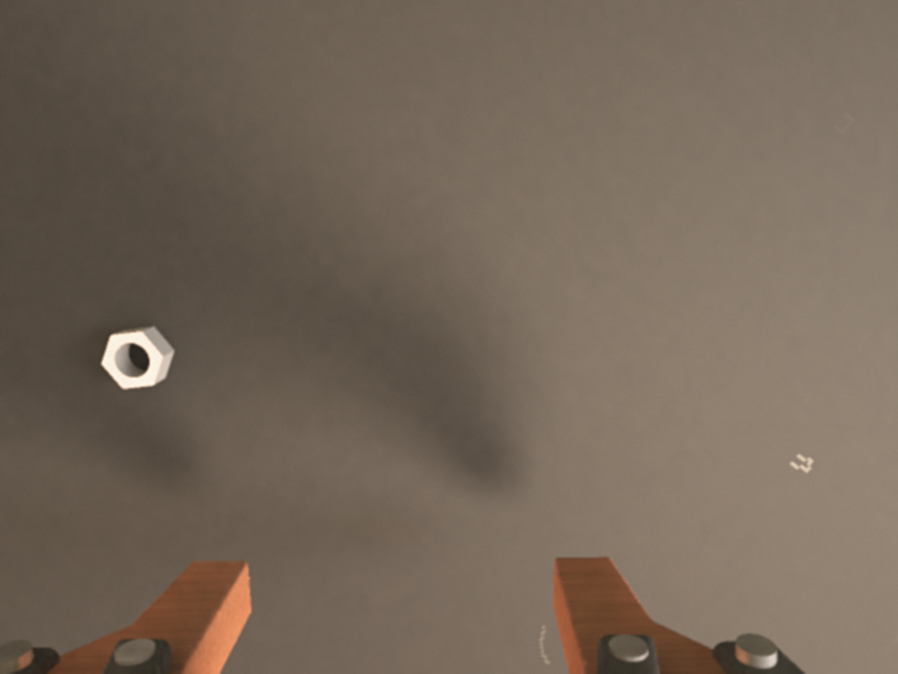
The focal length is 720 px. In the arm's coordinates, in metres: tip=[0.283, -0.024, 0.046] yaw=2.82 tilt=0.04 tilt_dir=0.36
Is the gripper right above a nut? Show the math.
Nut: at (124, 365)
Going straight down, the gripper lands at: (413, 525)
Offset right in the image: about -0.051 m
Offset up in the image: about 0.033 m
Image right, in the arm's axes = (cos(yaw), sin(yaw)) = (cos(2.82), sin(2.82)) = (-0.949, 0.316)
Image up, in the arm's axes = (-sin(yaw), cos(yaw)) = (-0.316, -0.949)
Move = offset right * image right + offset up * image up = -0.051 * (-0.949, 0.316) + 0.033 * (-0.316, -0.949) = (0.038, -0.047) m
Target = tip + move = (0.283, -0.024) + (0.038, -0.047) = (0.321, -0.071) m
Distance to move = sqrt(0.038^2 + (-0.047)^2) = 0.060 m
Lined up (within 0.02 m)? 0.060 >= 0.02, so no
